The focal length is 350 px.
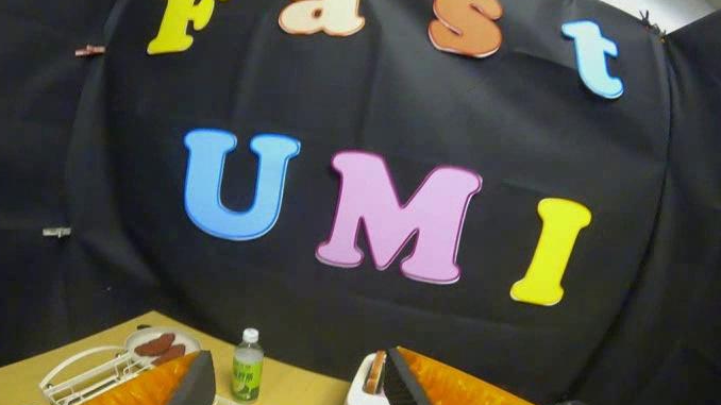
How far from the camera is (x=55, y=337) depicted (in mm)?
724

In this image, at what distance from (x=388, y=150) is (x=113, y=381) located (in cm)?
83.7

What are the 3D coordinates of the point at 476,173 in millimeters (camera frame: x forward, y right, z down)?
(774, 271, -77)

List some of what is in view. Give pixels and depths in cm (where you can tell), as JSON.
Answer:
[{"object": "white wire dish rack", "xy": [89, 374]}, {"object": "small green bottle", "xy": [248, 364], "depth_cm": 54.3}]

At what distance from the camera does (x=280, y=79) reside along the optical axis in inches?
31.97

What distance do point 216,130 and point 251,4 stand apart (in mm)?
448

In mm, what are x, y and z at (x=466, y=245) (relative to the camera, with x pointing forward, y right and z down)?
(778, 248, 109)

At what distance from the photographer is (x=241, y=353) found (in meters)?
0.552

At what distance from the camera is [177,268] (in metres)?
0.857

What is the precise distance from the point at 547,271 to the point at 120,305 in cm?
126.1

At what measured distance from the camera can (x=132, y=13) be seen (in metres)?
0.858

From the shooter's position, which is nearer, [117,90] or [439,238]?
[439,238]

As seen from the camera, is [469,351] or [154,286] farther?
[154,286]

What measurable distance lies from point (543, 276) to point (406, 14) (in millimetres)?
819

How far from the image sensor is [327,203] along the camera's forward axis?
31.72 inches

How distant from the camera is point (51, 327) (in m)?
0.716

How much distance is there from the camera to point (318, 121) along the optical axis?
80.5 cm
